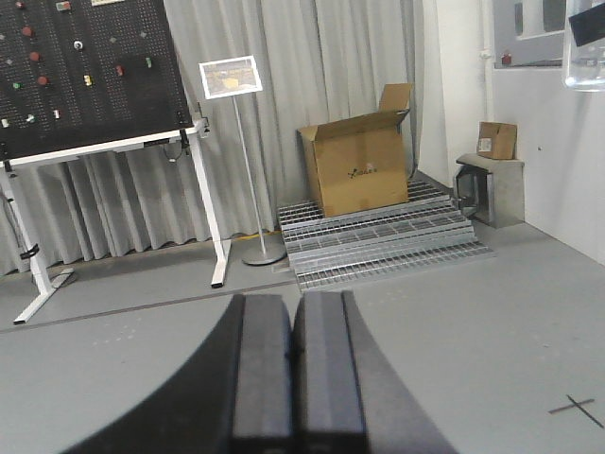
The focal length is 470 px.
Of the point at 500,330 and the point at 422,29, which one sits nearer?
the point at 500,330

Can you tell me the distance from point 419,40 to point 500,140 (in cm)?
81.8

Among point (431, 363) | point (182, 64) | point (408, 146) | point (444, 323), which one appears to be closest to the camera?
point (431, 363)

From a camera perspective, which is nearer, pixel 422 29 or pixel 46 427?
pixel 46 427

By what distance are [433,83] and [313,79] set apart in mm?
752

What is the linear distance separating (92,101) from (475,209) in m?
2.15

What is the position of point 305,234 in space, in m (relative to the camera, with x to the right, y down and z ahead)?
(0.074, 0.148, 2.521)

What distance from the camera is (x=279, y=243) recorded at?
284.9cm

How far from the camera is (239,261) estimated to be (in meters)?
2.72

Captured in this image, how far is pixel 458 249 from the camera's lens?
2.38m

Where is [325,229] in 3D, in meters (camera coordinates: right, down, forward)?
(0.182, 0.123, 2.530)

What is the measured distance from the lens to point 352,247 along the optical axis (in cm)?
237.2

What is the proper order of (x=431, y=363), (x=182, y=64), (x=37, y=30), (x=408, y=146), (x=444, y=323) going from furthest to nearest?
(x=408, y=146), (x=182, y=64), (x=37, y=30), (x=444, y=323), (x=431, y=363)

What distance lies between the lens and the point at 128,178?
9.696 feet

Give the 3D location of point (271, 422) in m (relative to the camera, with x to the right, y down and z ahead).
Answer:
(-0.003, 0.035, 0.077)

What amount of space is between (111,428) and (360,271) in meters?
2.28

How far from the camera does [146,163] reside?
2.93 metres

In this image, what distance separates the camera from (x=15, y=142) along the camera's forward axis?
2.24 metres

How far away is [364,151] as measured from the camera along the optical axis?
2489 mm

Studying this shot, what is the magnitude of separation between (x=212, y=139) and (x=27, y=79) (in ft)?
3.50

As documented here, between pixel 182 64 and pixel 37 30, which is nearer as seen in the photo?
pixel 37 30

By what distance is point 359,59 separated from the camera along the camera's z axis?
2.95 meters

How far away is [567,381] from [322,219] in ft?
4.55
